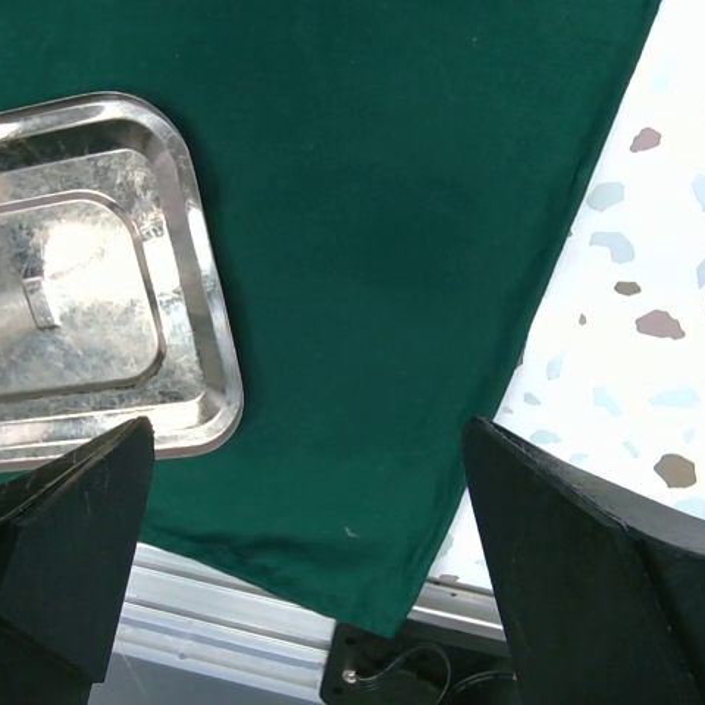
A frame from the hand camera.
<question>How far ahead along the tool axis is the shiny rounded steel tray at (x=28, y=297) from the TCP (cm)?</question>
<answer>approximately 11.5 centimeters</answer>
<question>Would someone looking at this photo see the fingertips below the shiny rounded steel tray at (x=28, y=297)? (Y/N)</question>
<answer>Y</answer>
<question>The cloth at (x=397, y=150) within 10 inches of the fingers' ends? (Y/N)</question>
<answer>Y</answer>
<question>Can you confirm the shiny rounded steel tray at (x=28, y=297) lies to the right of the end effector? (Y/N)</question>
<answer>N</answer>
